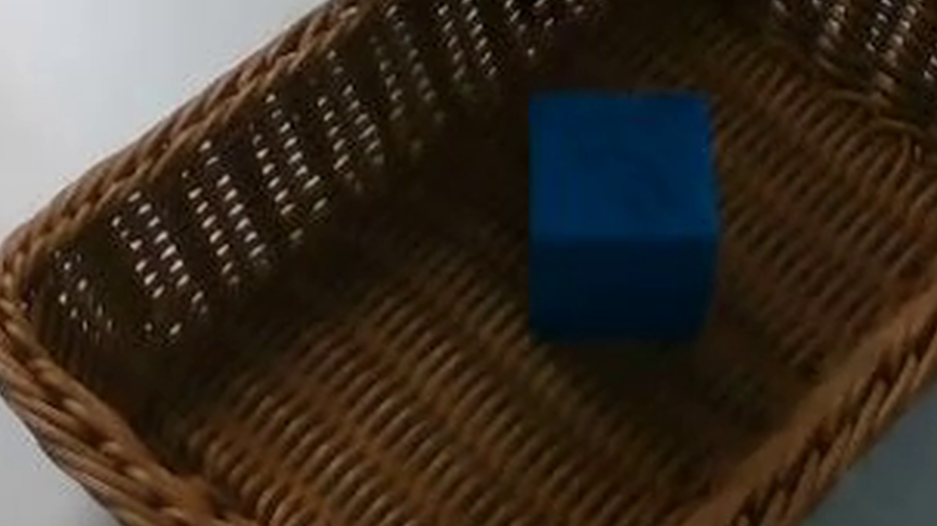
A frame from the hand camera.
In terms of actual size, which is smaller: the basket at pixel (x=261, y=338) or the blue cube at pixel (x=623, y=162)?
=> The blue cube.
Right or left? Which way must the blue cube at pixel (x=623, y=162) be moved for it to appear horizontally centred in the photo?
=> Left.
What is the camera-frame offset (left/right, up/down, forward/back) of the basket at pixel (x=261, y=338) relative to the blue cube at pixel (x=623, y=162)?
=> Left 10.1 centimetres, then down 5.1 centimetres, then forward 3.5 centimetres.
